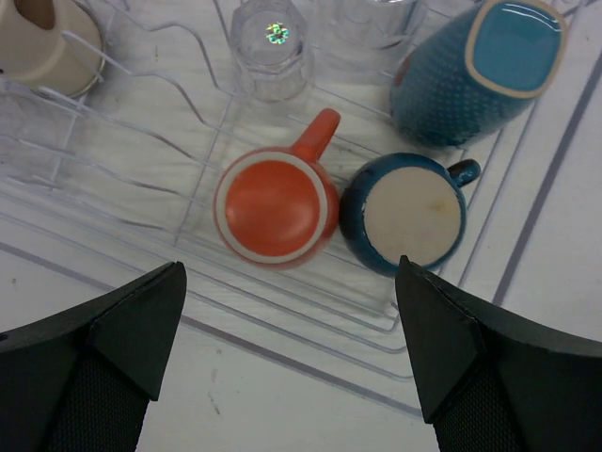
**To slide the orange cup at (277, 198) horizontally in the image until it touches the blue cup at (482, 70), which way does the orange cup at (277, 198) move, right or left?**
right

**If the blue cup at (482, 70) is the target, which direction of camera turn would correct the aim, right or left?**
right

